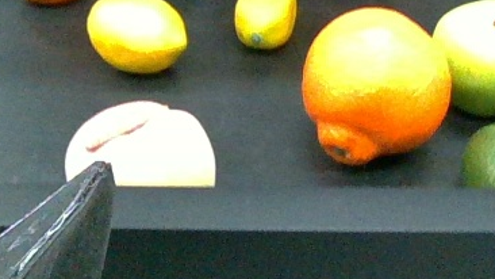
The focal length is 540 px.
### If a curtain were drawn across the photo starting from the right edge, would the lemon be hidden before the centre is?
no

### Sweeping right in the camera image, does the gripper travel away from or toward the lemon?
away from

